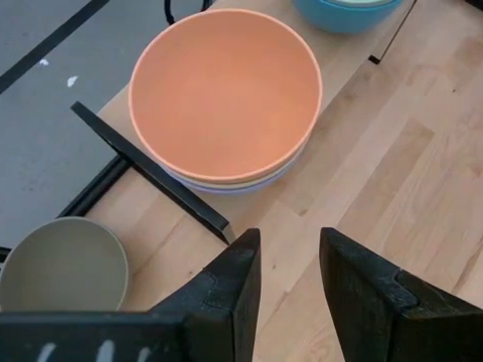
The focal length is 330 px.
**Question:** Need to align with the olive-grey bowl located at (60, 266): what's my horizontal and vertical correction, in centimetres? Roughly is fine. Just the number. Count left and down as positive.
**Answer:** [28, 19]

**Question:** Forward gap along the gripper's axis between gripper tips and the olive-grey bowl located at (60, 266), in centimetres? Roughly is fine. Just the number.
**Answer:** 27

